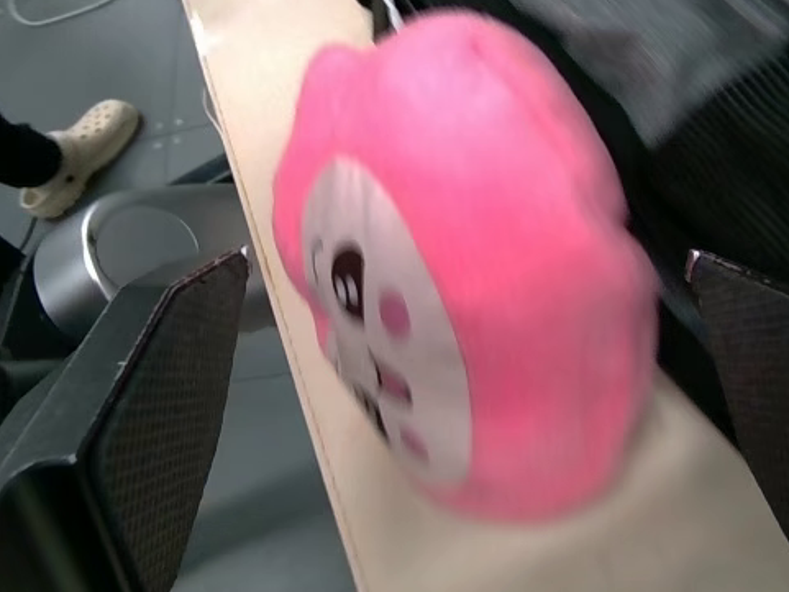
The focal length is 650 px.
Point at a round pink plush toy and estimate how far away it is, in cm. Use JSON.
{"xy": [469, 269], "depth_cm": 9.7}
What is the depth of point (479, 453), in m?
0.108
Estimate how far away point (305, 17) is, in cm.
20.2
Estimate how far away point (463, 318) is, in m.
0.098
